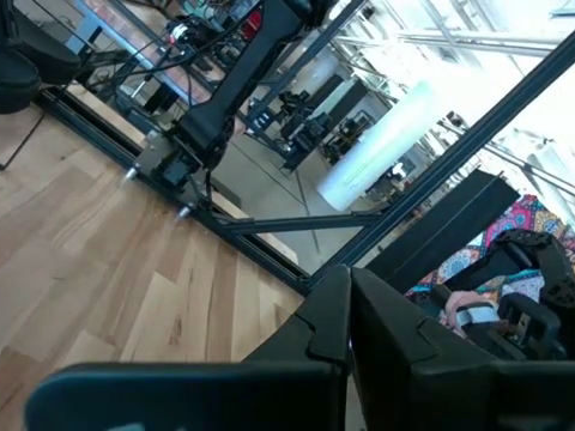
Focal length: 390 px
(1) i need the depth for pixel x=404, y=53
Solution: 457.5 centimeters.
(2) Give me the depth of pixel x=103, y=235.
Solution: 52.8 centimeters.
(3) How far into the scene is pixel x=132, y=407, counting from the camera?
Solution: 3.5 centimeters.
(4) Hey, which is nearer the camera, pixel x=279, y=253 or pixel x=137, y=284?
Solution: Pixel x=137, y=284.
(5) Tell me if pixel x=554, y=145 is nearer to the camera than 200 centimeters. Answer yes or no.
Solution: No.
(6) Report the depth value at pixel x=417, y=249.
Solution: 319.9 centimeters.
